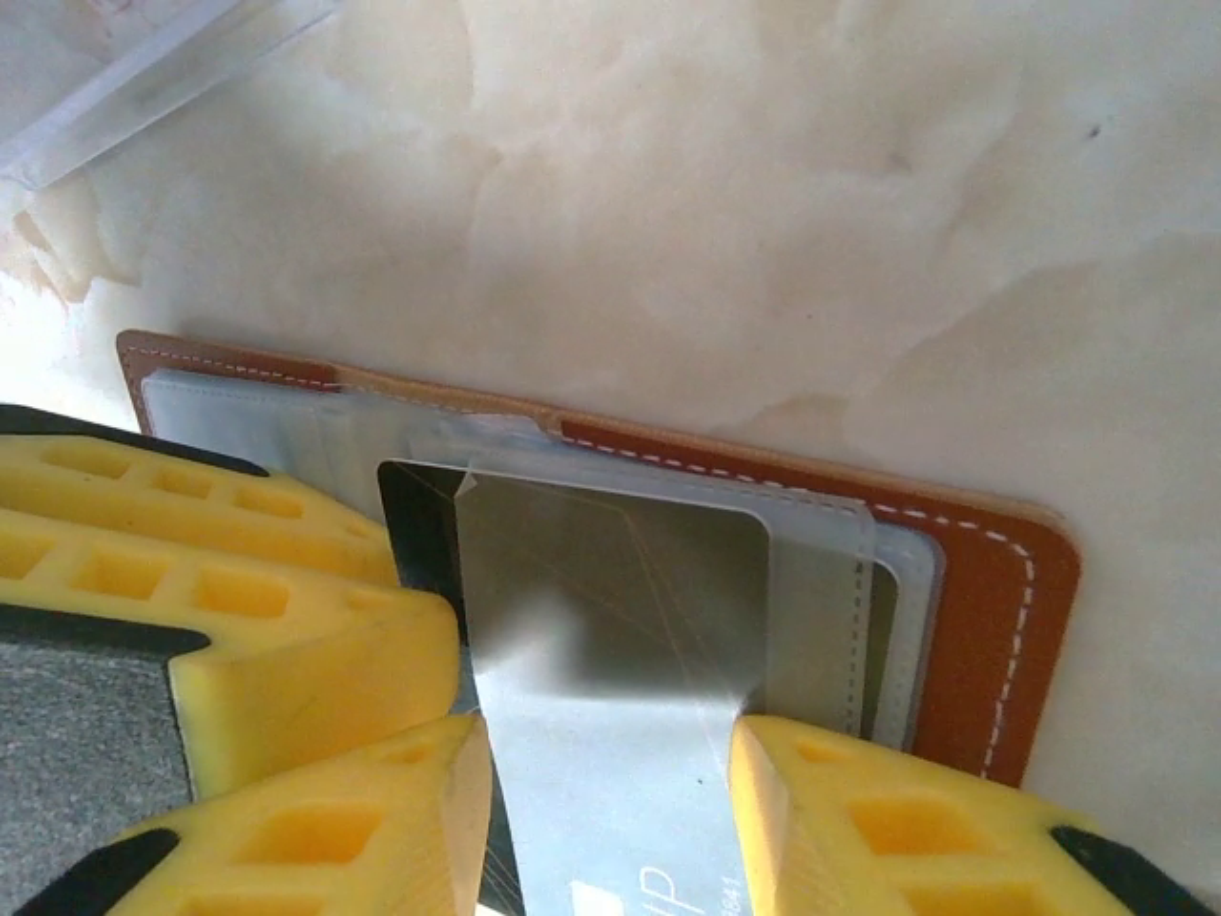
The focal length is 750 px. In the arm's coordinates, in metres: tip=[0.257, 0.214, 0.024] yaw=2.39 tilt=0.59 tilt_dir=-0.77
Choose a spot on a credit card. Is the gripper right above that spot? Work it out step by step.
Credit card: pixel (611, 609)
Going straight down, the gripper lands at: (646, 714)
Offset right in the image ≈ -0.004 m
Offset up in the image ≈ 0.015 m
Image right, in the arm's axes = (cos(yaw), sin(yaw)) = (cos(2.39), sin(2.39)) = (-0.731, 0.683)
Image up, in the arm's axes = (-sin(yaw), cos(yaw)) = (-0.683, -0.731)
Move = offset right × image right + offset up × image up = -0.004 × (-0.731, 0.683) + 0.015 × (-0.683, -0.731) = (-0.007, -0.014) m
Goal = tip + move = (0.257, 0.214) + (-0.007, -0.014) = (0.250, 0.200) m
Length of the move = √((-0.007)² + (-0.014)²) = 0.016 m
Lined up (within 0.02 m)? 0.016 < 0.02, so yes
